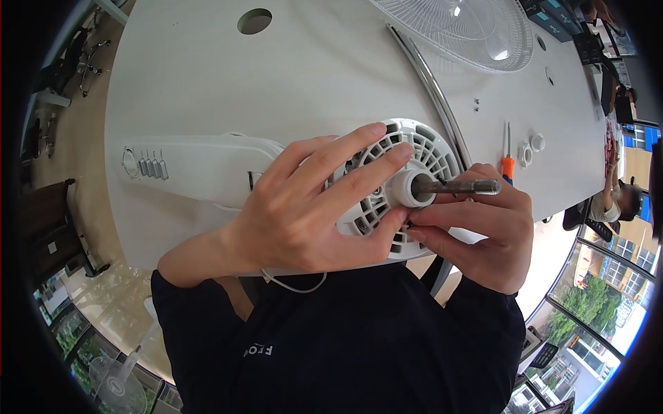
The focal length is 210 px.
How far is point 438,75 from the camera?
0.980ft

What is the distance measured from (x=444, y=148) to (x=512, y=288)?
0.15 m

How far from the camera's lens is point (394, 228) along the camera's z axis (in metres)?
0.15

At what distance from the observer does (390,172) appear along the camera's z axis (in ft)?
0.47

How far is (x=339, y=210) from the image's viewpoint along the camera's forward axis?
0.14m

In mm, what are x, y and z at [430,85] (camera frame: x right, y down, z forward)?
(143, -171, 289)

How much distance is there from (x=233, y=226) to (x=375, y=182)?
0.410ft

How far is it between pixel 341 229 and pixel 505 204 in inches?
4.91

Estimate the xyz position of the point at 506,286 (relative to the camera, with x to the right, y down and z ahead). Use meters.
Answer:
(0.141, 0.081, 0.128)

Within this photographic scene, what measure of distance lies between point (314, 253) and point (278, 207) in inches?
1.48

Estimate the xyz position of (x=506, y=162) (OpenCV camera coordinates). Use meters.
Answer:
(0.335, -0.059, 0.333)

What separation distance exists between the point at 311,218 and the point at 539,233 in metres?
1.93

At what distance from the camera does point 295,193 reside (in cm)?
13.4

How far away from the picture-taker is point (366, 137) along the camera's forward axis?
0.14 m

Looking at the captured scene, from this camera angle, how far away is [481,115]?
12.66 inches

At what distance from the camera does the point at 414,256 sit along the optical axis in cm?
16.9

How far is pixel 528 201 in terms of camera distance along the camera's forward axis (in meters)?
0.11
